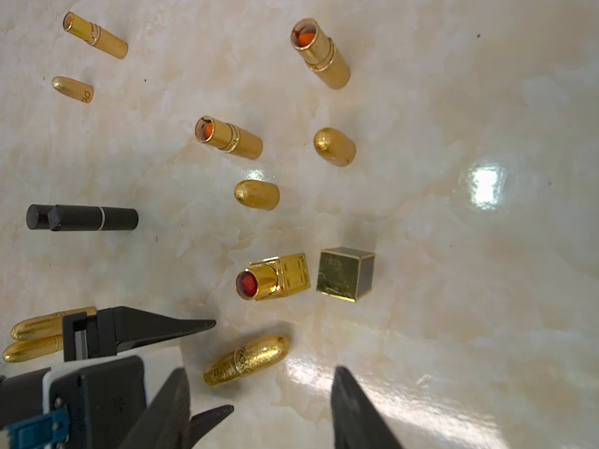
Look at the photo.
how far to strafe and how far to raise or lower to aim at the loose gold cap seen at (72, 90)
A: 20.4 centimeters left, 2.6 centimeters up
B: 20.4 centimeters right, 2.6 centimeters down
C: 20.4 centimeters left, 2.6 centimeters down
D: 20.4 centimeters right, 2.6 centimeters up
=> A
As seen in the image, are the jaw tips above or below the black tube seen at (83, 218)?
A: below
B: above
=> A
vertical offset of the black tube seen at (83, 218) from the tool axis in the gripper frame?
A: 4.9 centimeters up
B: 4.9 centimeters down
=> B
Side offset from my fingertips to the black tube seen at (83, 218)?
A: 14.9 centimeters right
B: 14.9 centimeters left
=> B
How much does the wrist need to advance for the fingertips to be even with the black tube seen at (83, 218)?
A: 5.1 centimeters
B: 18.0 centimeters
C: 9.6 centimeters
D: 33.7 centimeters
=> B
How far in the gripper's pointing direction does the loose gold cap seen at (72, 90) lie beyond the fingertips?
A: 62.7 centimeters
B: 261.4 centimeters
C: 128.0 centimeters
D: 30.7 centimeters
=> D
